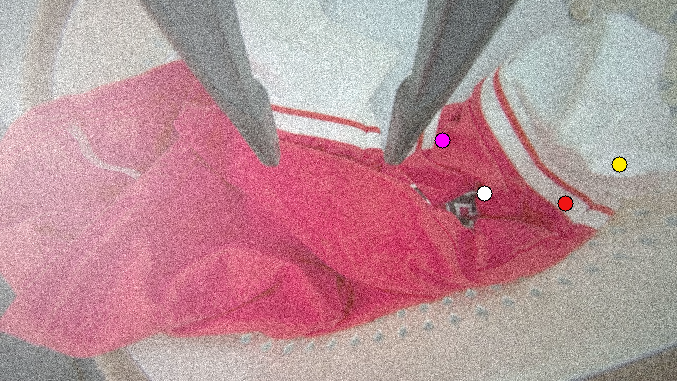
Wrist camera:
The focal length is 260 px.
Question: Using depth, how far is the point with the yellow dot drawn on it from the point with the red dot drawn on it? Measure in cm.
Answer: ~3 centimeters

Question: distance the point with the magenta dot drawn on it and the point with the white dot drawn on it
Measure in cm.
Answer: It comes to 4 centimeters.

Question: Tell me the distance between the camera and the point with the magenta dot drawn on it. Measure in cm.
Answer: 16 centimeters.

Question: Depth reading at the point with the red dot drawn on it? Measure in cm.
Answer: About 14 centimeters.

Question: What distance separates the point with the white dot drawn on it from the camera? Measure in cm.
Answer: The depth is 16 centimeters.

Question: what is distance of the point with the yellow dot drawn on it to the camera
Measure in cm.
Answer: Maybe 11 centimeters.

